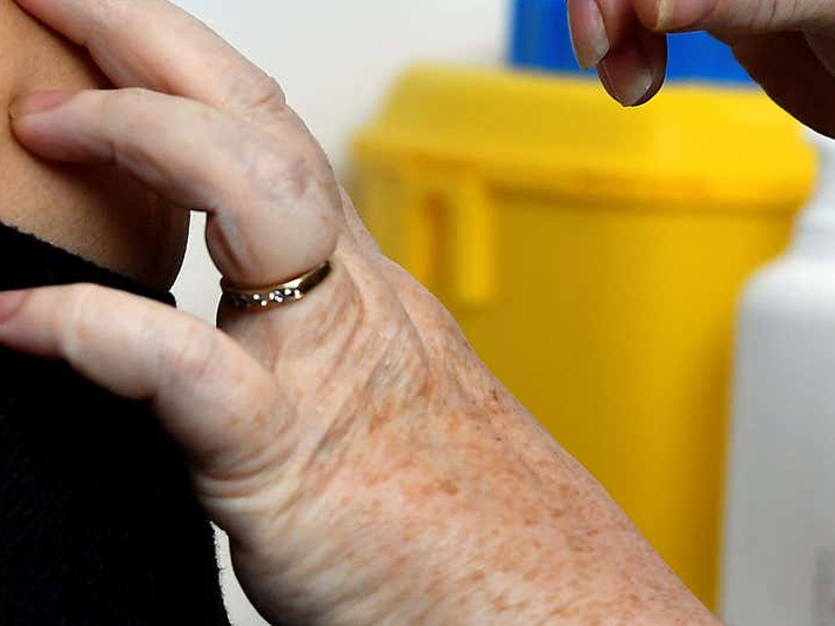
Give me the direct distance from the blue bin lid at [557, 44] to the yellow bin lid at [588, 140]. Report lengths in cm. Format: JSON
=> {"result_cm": 5.7}
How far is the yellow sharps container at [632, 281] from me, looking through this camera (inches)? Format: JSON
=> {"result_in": 32.3}
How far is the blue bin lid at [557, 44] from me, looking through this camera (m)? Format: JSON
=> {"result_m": 0.872}
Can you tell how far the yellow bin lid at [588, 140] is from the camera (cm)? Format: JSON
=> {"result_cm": 82.4}
